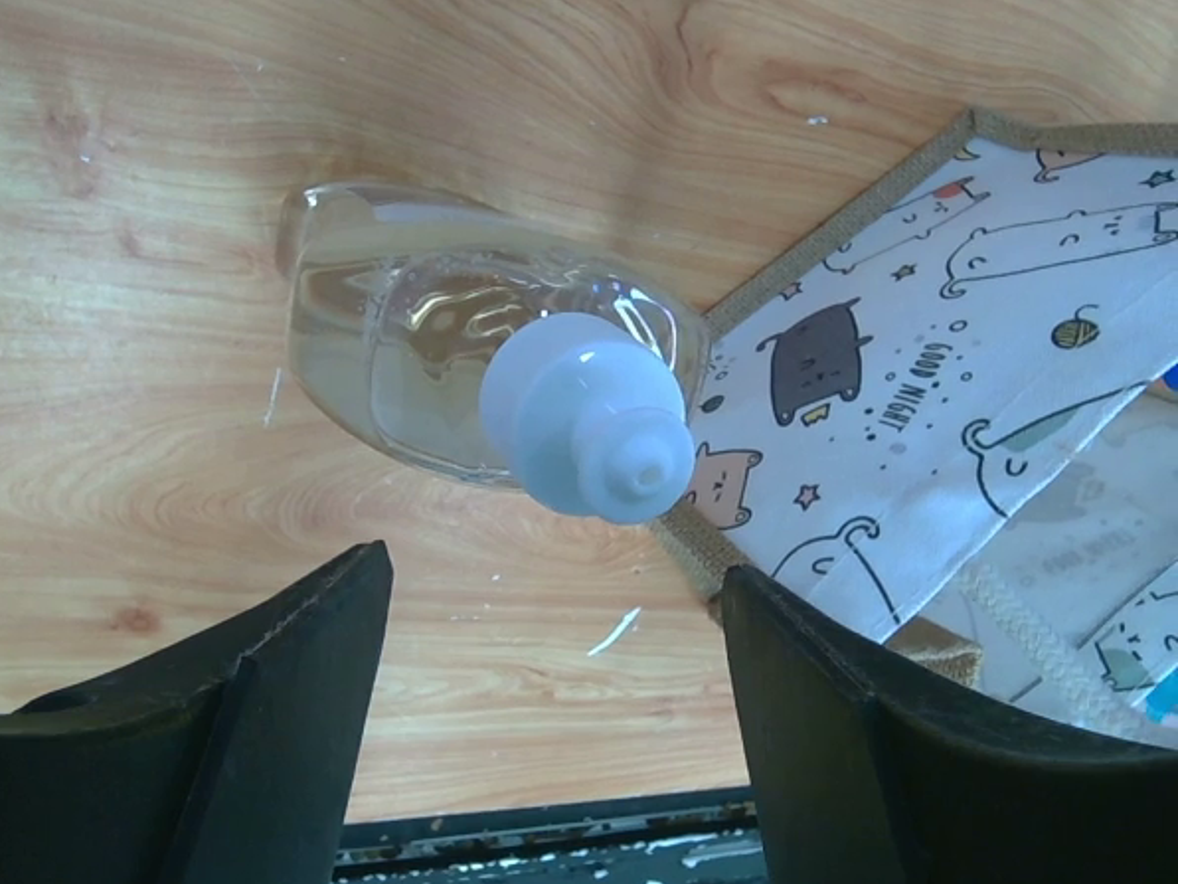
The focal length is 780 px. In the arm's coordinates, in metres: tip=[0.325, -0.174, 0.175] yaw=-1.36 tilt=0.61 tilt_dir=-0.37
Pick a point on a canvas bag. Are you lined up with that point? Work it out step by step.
Canvas bag: at (933, 353)
Going straight down, the gripper lands at: (408, 371)
Error right in the picture ≈ 0.149 m
Error up in the picture ≈ 0.020 m
Picture right, in the arm's axes = (cos(yaw), sin(yaw)) = (cos(-1.36), sin(-1.36)) = (0.209, -0.978)
Picture up, in the arm's axes = (-sin(yaw), cos(yaw)) = (0.978, 0.209)
Move = error right · picture right + error up · picture up = 0.149 · (0.209, -0.978) + 0.020 · (0.978, 0.209) = (0.051, -0.142) m
New position = tip + move = (0.325, -0.174) + (0.051, -0.142) = (0.376, -0.316) m
Distance to move = √(0.051² + (-0.142)²) = 0.151 m
Lined up (within 0.02 m)? 0.151 ≥ 0.02, so no
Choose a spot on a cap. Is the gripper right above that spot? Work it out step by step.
Cap: at (582, 408)
Going straight down, the gripper lands at: (408, 371)
Error right in the picture ≈ -0.006 m (as if seen from straight overhead; perspective puts the point's pixel right of the landing spot)
Error up in the picture ≈ 0.039 m (as if seen from straight overhead; perspective puts the point's pixel below the landing spot)
Picture right, in the arm's axes = (cos(yaw), sin(yaw)) = (cos(-1.36), sin(-1.36)) = (0.209, -0.978)
Picture up, in the arm's axes = (-sin(yaw), cos(yaw)) = (0.978, 0.209)
Move = error right · picture right + error up · picture up = -0.006 · (0.209, -0.978) + 0.039 · (0.978, 0.209) = (0.037, 0.014) m
New position = tip + move = (0.325, -0.174) + (0.037, 0.014) = (0.362, -0.160) m
Distance to move = √(0.037² + 0.014²) = 0.040 m
Lined up (within 0.02 m)? 0.040 ≥ 0.02, so no
